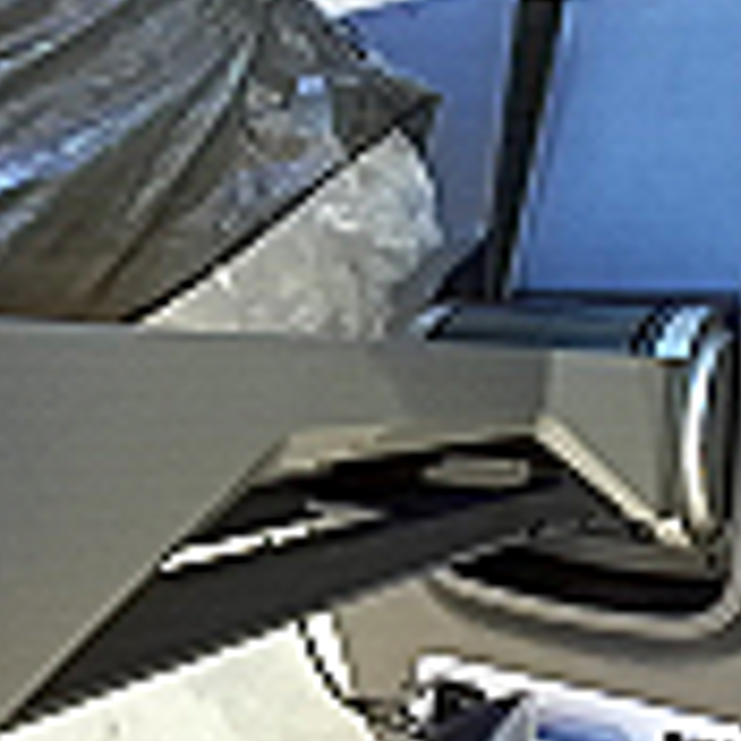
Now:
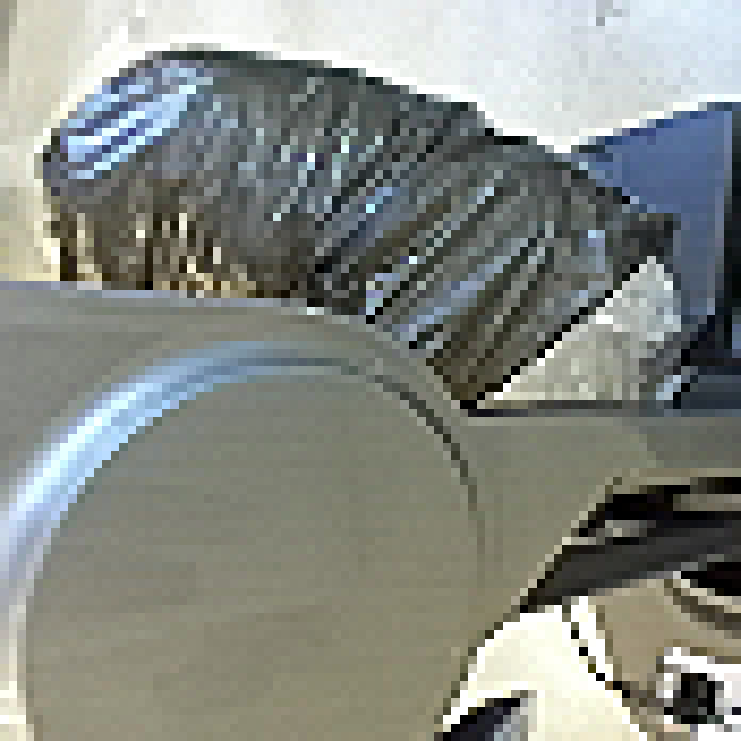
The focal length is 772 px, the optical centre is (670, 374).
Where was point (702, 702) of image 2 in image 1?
[461, 717]
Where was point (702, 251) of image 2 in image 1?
[473, 159]
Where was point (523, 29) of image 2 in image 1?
out of view
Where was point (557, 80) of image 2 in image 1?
out of view
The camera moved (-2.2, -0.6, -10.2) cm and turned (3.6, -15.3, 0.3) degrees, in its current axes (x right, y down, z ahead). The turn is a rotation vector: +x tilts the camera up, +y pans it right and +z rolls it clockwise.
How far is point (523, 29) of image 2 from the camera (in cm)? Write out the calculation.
In image 1: out of view, so can't triangulate
Estimated depth ≈ 105.9 cm
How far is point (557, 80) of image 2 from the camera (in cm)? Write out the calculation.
In image 1: out of view, so can't triangulate
Estimated depth ≈ 102.0 cm
